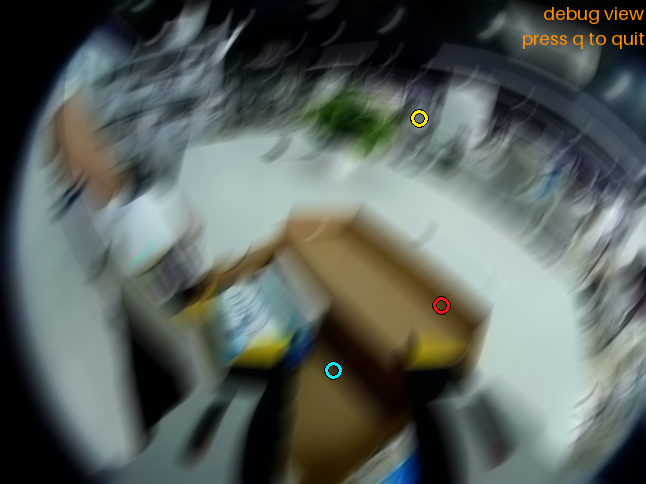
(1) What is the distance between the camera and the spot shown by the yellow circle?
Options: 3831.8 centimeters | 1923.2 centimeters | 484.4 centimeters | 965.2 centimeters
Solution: 484.4 centimeters
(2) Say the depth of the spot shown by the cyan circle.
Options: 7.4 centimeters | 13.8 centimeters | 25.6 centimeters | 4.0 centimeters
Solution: 25.6 centimeters
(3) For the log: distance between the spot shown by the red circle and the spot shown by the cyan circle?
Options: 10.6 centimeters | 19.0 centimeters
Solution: 19.0 centimeters
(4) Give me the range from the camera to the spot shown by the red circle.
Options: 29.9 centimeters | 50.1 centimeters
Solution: 29.9 centimeters
